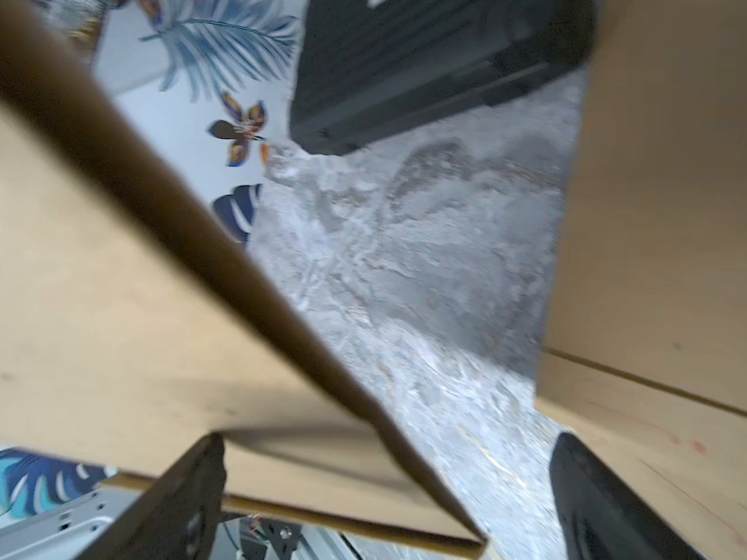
- Which way — right or left — should the gripper move to back off from the black case located at column 484, row 28?
- Left
- gripper goes 0.44 m forward, fingertips past the black case located at column 484, row 28? Reply YES or NO.
- YES
- With this view, which vertical direction should the gripper go to avoid bumping into the black case located at column 484, row 28?
- Down
